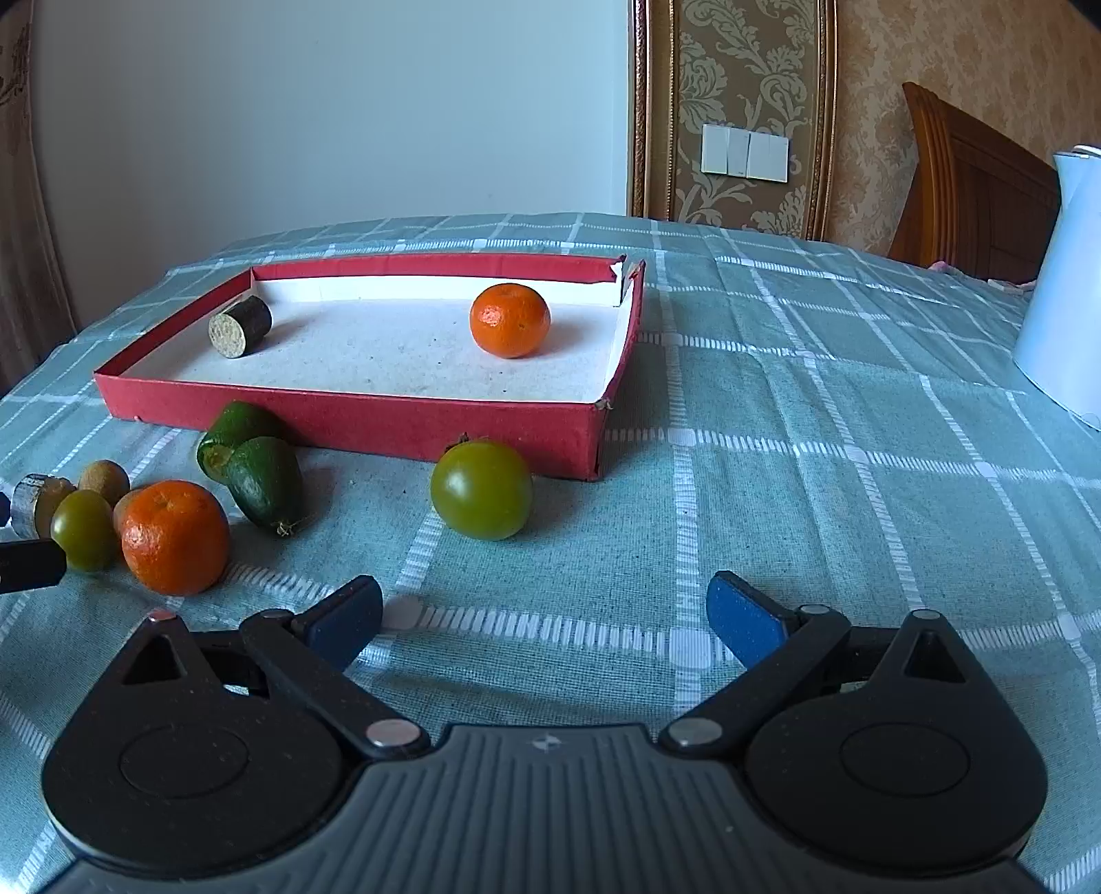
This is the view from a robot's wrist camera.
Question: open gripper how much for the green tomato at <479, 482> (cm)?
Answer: 3.4

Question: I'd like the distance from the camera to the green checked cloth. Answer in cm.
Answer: 23.6

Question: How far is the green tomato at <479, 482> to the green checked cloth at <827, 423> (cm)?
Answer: 18.1

